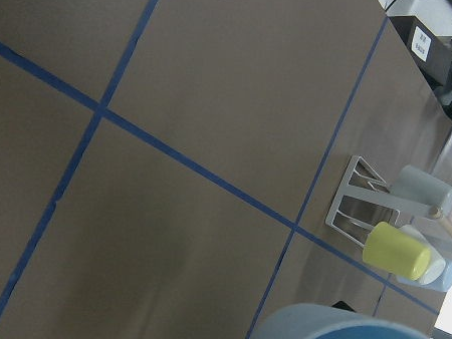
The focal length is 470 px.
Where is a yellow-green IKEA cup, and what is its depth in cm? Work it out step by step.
Position in the image: (391, 249)
Opposite edges: (389, 271), (405, 234)
Size in the image = sqrt((405 - 389)**2 + (271 - 234)**2) = 40 px
True size ~ 6.3 cm
Distance from the camera = focal length * true size / size in the image = 470 * 6.3 / 40 = 74.0 cm
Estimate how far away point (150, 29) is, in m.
0.494
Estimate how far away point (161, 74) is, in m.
0.516
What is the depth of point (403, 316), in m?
1.133
